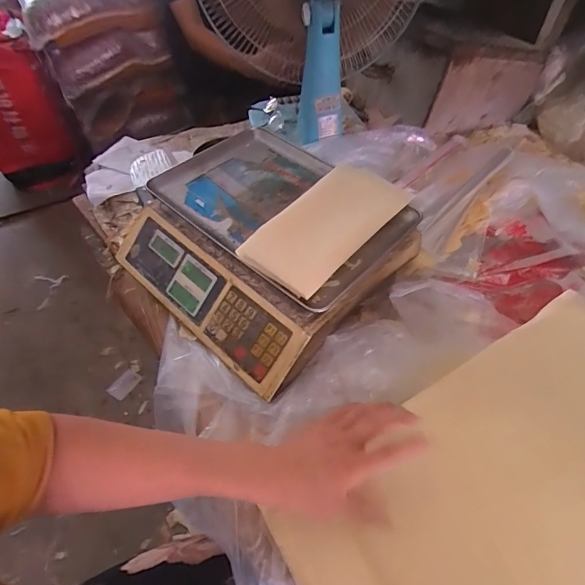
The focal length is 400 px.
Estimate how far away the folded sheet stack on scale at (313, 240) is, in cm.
51.4
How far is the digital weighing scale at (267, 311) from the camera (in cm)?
57.4
